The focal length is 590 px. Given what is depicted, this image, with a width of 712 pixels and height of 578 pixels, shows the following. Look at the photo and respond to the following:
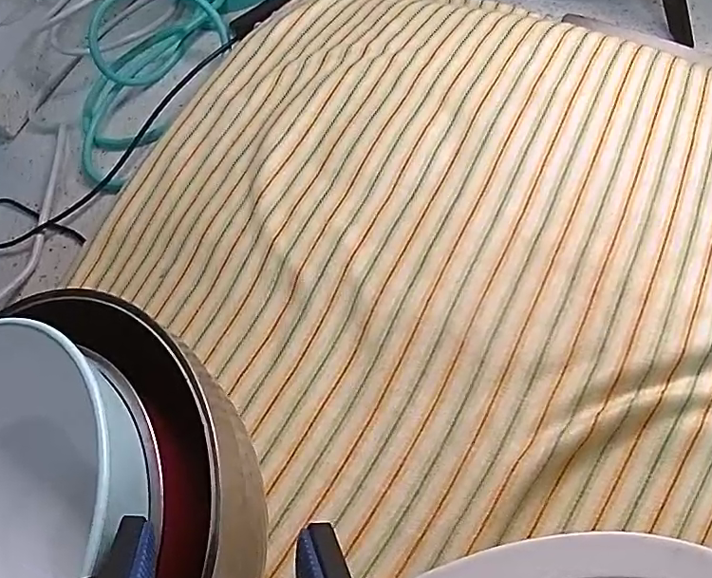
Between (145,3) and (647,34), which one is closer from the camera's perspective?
(647,34)

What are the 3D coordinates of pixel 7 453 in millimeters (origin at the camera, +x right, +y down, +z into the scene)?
(-102, 47, 145)

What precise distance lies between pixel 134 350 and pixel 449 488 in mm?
104

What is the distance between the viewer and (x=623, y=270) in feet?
0.638

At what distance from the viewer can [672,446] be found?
0.163 metres

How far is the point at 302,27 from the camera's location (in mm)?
311

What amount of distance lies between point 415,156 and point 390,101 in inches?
1.51

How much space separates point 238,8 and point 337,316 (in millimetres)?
301

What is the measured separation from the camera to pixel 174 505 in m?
0.124

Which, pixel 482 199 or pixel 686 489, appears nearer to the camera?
pixel 686 489

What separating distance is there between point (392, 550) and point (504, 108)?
0.607 ft

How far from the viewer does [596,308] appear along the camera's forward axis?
0.623ft

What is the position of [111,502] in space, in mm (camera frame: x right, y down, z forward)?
(-50, 44, 108)

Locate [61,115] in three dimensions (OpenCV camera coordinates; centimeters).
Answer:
(-22.6, -14.9, 41.4)

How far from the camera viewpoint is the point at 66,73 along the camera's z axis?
446 millimetres

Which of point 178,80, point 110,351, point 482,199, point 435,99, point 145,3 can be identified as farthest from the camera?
point 145,3

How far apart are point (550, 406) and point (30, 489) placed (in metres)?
0.161

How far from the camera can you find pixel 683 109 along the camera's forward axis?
0.226 m

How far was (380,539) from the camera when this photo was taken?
0.173 metres

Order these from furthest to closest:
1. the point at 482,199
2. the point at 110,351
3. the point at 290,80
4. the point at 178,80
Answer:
the point at 178,80, the point at 290,80, the point at 482,199, the point at 110,351

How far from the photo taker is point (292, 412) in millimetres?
204

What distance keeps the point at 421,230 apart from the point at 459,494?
3.93 inches
